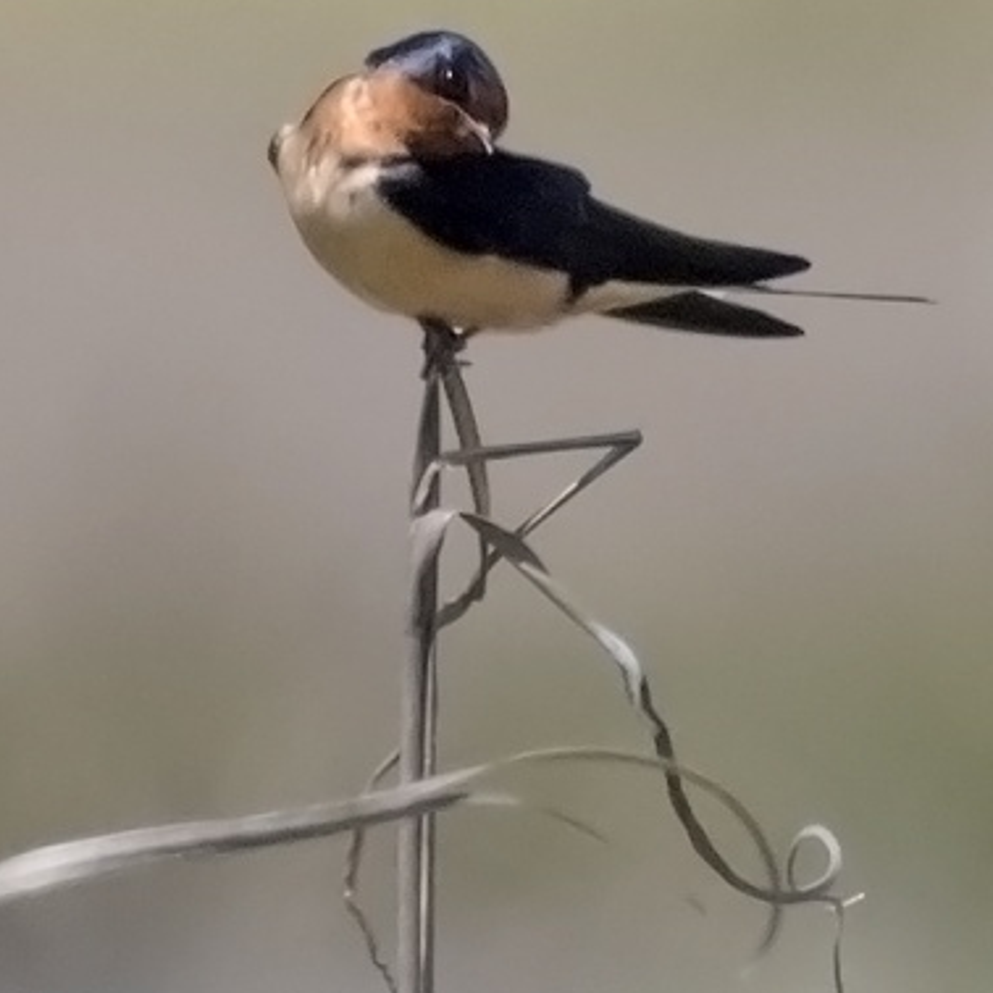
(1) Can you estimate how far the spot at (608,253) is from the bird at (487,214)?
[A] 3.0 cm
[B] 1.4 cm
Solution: [A] 3.0 cm
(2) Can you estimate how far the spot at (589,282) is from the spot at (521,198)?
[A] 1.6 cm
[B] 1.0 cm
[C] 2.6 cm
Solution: [C] 2.6 cm
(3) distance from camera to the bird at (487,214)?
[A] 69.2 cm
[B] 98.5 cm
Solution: [A] 69.2 cm
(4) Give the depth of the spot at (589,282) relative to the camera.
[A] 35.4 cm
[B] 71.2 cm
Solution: [B] 71.2 cm
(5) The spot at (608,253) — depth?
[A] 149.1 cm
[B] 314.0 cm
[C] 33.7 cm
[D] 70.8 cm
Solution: [D] 70.8 cm
